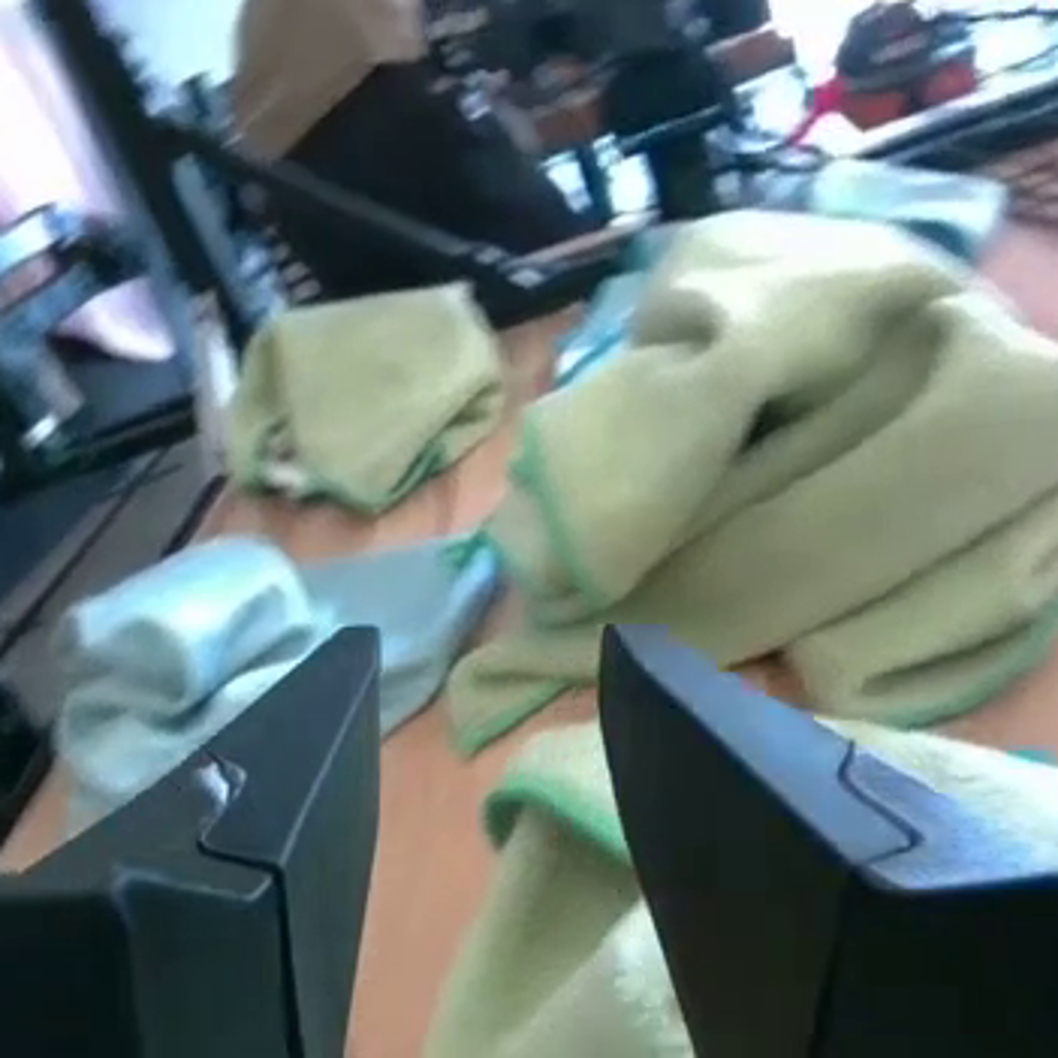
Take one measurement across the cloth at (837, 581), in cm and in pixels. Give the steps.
Actual size ~ 15.9 cm
Edges: (534, 404), (1007, 681)
Size in pixels = sqrt((1007 - 534)**2 + (681 - 404)**2) = 548 px
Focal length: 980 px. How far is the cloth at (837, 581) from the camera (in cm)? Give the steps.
Depth = focal length * actual size / size in pixels = 980 * 15.9 / 548 = 28.4 cm
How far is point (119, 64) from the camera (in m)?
0.71
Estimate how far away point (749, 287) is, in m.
0.29
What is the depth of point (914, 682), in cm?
28.7
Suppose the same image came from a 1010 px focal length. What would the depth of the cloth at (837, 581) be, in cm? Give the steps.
Depth = focal length * actual size / size in pixels = 1010 * 15.9 / 548 = 29.3 cm
